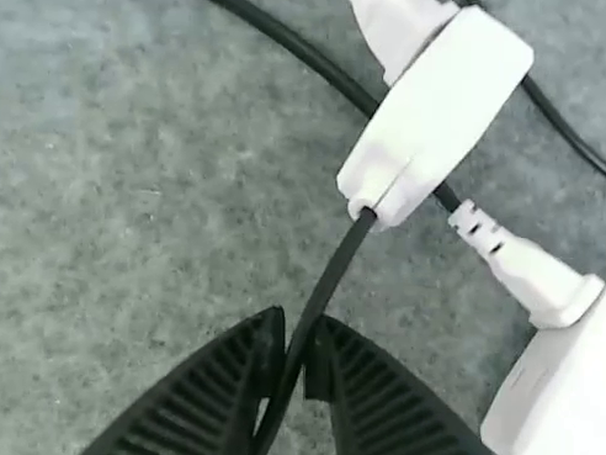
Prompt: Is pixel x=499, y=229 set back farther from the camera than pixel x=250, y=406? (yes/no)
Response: yes

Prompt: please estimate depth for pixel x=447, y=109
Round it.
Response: 12 cm

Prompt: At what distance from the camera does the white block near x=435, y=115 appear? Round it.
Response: 12 cm

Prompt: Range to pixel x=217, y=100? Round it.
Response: 16 cm

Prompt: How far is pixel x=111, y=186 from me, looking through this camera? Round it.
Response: 15 cm

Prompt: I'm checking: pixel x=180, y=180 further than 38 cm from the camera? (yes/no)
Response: no

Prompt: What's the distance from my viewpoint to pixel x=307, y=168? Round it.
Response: 15 cm

